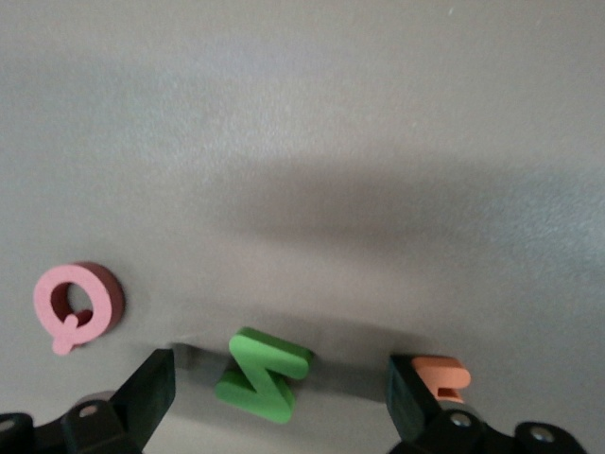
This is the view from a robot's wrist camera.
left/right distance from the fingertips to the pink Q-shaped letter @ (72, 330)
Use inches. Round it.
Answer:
left 3 in
